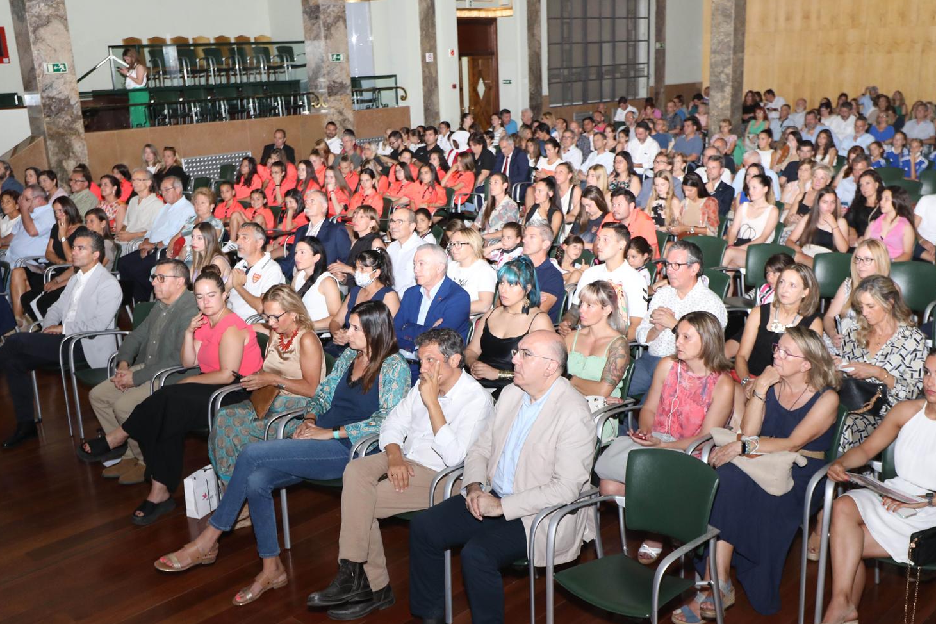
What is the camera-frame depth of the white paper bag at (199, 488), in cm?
432.8
